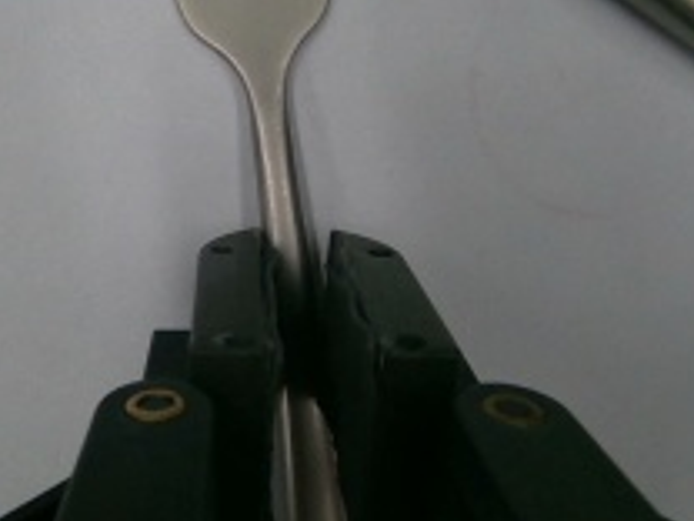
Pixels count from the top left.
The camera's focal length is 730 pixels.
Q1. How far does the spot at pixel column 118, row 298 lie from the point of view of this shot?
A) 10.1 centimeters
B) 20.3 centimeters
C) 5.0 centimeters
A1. A

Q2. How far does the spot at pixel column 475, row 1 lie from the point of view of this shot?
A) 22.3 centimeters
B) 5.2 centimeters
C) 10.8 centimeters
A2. C

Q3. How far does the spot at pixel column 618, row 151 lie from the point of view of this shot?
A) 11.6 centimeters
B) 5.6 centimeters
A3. A

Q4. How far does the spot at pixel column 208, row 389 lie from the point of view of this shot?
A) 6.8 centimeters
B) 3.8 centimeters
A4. A

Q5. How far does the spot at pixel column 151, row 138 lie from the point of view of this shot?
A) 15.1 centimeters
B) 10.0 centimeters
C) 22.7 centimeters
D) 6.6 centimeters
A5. B

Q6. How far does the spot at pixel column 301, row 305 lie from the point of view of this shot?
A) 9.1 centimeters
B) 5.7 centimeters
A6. A

